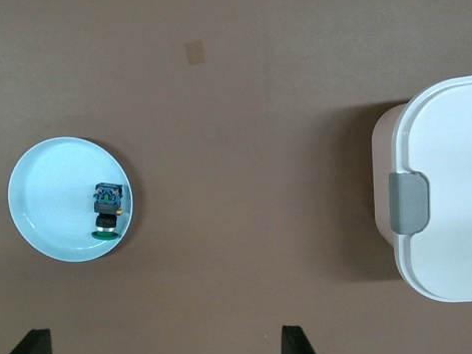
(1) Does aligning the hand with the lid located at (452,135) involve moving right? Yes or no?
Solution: Yes.
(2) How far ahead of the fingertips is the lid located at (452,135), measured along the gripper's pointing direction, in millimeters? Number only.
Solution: 225
